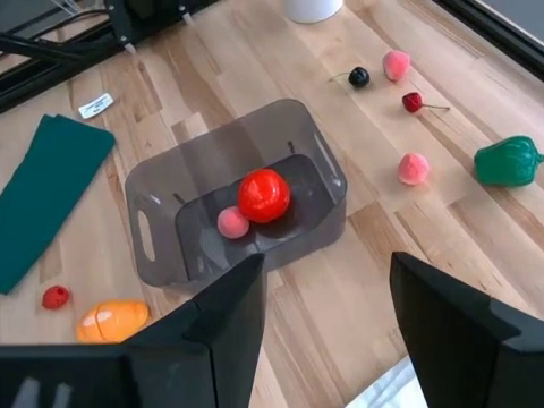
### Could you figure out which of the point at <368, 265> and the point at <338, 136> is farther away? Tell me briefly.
The point at <338, 136>, it's more distant.

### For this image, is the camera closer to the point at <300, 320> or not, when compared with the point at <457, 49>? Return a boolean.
true

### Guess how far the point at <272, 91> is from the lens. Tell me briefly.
503 mm, roughly.

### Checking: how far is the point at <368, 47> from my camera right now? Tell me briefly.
496 mm or so.

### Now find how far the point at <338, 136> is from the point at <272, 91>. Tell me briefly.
approx 125 mm

